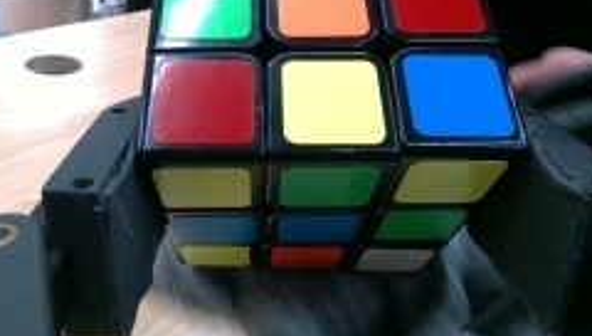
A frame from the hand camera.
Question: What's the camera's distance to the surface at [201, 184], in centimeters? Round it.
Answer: Its depth is about 9 centimeters.

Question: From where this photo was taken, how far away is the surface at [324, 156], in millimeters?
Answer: It's about 84 millimeters away.

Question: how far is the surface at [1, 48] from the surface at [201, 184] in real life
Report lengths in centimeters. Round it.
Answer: Somewhere around 47 centimeters.

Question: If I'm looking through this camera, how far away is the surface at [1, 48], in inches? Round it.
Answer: 18 inches from the camera.

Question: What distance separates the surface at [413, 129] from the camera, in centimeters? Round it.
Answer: Roughly 9 centimeters.

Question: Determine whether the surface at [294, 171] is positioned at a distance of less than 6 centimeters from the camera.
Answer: no

